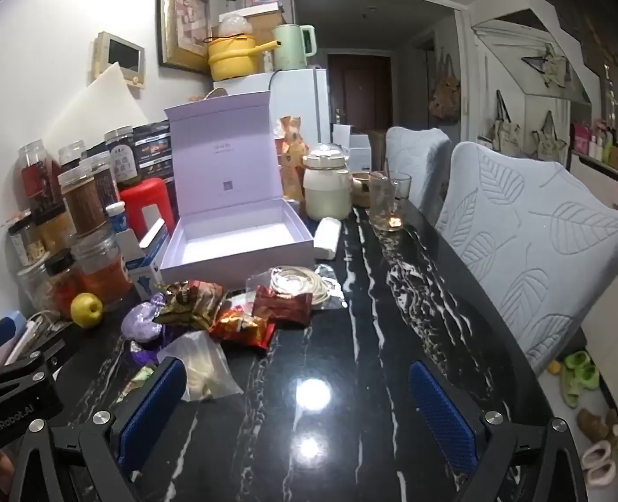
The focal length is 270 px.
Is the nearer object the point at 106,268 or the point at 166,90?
the point at 106,268

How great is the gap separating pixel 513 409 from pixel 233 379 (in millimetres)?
289

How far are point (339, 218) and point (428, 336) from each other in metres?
0.337

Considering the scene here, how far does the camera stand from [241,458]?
0.166 metres

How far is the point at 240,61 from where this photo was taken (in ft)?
3.109

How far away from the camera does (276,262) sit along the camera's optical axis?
37.4 centimetres

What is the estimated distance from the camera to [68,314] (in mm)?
301

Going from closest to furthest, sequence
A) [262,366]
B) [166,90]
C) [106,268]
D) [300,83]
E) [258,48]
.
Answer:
1. [262,366]
2. [106,268]
3. [166,90]
4. [258,48]
5. [300,83]

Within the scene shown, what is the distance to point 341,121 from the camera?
3.663 meters

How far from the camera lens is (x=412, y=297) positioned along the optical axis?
1.129 feet

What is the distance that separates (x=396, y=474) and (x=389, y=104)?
4203mm

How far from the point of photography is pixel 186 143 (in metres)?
0.506

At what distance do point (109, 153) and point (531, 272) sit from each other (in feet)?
2.286

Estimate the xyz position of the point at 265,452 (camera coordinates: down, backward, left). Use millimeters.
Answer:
(161, -172, 34)

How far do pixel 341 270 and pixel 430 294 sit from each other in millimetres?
139

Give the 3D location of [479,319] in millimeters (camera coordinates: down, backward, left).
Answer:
(83, -294, -223)

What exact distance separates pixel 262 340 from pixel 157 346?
0.444 ft

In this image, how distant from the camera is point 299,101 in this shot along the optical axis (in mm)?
1069

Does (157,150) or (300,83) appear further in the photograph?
(300,83)

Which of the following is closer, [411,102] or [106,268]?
[106,268]

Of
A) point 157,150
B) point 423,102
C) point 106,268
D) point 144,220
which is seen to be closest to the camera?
point 106,268

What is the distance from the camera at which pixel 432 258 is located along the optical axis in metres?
0.435

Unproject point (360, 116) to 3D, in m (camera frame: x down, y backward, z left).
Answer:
(-1.995, -3.600, -0.769)
